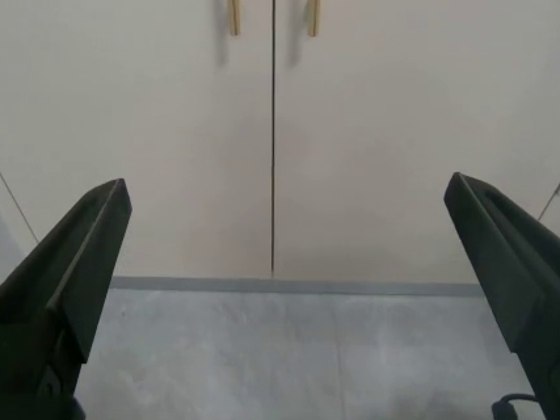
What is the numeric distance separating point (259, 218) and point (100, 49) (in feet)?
1.02

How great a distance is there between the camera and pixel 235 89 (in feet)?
1.61

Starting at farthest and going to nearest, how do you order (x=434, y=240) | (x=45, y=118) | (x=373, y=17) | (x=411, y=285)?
(x=411, y=285), (x=434, y=240), (x=45, y=118), (x=373, y=17)

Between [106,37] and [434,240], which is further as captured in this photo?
[434,240]

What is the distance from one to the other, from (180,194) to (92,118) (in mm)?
156

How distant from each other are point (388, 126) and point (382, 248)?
227 millimetres

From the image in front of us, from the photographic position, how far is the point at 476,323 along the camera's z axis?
79.8cm

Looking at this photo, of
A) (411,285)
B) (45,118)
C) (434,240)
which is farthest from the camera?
(411,285)

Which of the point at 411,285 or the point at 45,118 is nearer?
the point at 45,118

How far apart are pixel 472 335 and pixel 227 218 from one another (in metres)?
0.50

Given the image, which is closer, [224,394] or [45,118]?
[45,118]

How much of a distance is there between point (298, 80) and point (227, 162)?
14.7cm

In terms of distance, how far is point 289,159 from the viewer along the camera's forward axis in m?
0.56

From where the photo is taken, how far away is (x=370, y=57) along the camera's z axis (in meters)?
0.46

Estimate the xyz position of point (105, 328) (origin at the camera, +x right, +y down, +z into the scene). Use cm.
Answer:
(-33.3, 22.7, 78.8)

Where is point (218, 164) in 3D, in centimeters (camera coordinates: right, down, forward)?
(-8.4, -6.0, 56.6)

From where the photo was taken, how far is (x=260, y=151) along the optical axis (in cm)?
55.1

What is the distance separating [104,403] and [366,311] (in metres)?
0.49

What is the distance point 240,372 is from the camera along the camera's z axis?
0.73m

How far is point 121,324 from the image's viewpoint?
789 millimetres

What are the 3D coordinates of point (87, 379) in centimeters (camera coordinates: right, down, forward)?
(-33.7, 29.6, 71.5)

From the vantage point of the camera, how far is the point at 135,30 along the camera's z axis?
1.452ft

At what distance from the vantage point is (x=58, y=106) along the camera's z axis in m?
0.51
